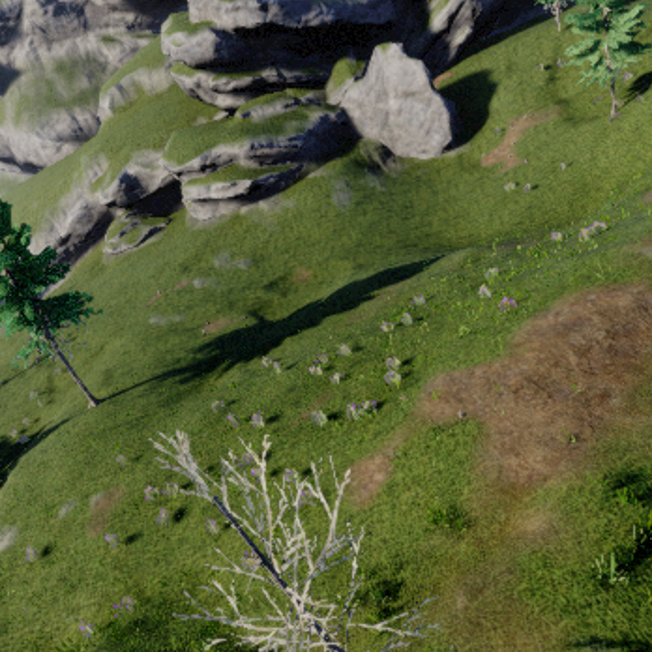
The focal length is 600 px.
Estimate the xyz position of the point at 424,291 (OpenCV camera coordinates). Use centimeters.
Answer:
(465, -155, 3121)

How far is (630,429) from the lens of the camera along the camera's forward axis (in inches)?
621

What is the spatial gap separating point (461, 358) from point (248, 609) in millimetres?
10737

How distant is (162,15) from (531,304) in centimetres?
6463

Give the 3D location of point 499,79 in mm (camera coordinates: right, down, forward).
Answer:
(13113, -19062, 52104)

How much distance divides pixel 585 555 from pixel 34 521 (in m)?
20.7

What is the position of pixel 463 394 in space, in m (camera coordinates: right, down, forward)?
(4.08, 2.20, 19.02)

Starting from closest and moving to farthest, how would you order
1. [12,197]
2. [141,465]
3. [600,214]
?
1. [141,465]
2. [600,214]
3. [12,197]

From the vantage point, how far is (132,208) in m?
55.6

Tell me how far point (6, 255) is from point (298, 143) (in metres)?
29.3

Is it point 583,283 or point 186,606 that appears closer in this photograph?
point 186,606

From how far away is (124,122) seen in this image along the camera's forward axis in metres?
58.8

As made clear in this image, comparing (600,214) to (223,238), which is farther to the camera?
(223,238)

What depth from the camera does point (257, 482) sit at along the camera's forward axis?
20236 mm

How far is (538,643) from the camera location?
11.6 meters

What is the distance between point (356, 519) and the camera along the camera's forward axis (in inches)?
667

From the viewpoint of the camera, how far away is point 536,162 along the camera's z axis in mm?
44112

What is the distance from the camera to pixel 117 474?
78.7 feet

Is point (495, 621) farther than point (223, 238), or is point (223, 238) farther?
point (223, 238)

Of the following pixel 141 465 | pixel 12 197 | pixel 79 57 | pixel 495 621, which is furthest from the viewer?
pixel 79 57

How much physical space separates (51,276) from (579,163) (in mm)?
32639

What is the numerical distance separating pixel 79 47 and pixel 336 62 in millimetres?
33754

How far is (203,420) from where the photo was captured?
25.6m
